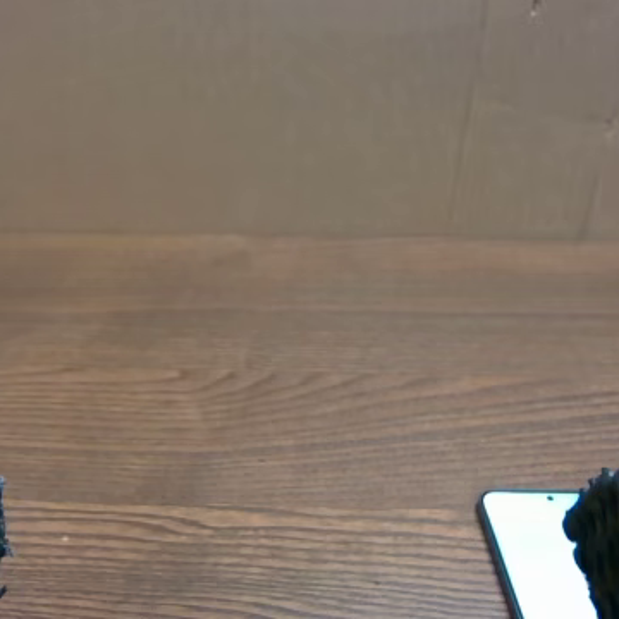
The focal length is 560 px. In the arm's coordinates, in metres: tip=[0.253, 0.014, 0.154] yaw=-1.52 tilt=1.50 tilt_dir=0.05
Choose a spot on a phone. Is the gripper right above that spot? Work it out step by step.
Phone: pixel (521, 514)
Spot straight below the gripper: below the picture
Gap right in the picture ~ 0.132 m
Gap up in the picture ~ 0.131 m
Picture right, in the arm's axes = (cos(yaw), sin(yaw)) = (cos(-1.52), sin(-1.52)) = (0.051, -0.999)
Picture up, in the arm's axes = (-sin(yaw), cos(yaw)) = (0.999, 0.051)
Move = gap right * picture right + gap up * picture up = 0.132 * (0.051, -0.999) + 0.131 * (0.999, 0.051) = (0.138, -0.125) m
New position = tip + move = (0.253, 0.014) + (0.138, -0.125) = (0.391, -0.111) m
Length of the move = sqrt(0.138**2 + (-0.125)**2) = 0.186 m
Lined up (within 0.02 m)? 0.186 >= 0.02, so no
